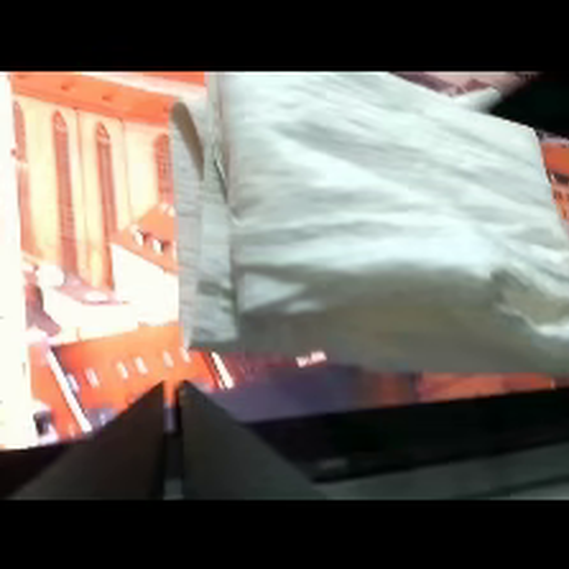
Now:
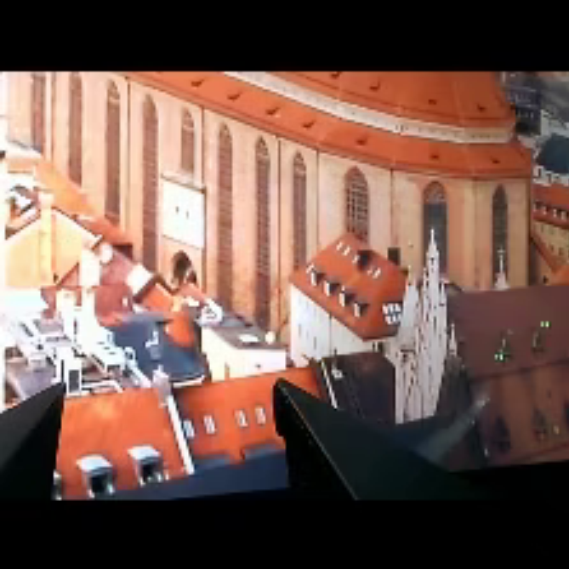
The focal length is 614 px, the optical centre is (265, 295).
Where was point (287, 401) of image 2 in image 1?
on the gripper
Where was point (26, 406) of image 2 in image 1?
on the gripper
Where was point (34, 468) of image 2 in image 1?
on the gripper
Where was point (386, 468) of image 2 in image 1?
on the gripper
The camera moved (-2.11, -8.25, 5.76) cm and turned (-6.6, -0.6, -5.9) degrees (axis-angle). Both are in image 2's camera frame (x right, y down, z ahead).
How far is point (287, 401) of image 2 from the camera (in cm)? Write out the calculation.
Match in image 1: it moves with the camera, so can't triangulate
Depth by eye ≈ 15.1 cm
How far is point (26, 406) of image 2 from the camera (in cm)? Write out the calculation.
Match in image 1: it moves with the camera, so can't triangulate
Depth by eye ≈ 13.9 cm
